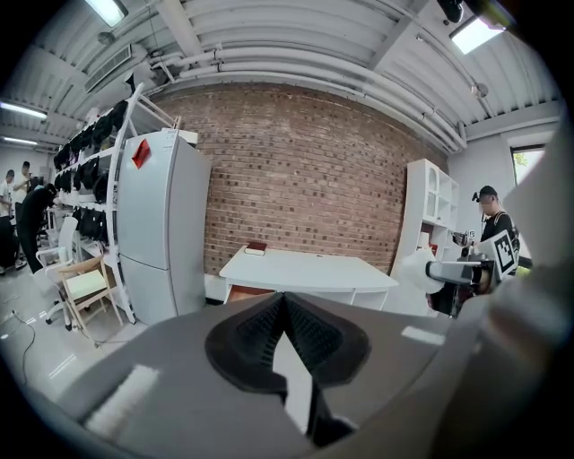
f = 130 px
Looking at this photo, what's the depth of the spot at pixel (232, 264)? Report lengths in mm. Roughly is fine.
838 mm
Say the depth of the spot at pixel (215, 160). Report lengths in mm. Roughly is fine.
1159 mm
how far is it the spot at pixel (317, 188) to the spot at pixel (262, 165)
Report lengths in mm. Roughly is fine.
577 mm
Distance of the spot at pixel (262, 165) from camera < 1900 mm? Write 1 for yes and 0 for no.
1
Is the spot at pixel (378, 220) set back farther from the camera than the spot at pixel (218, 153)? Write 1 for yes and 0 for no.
1
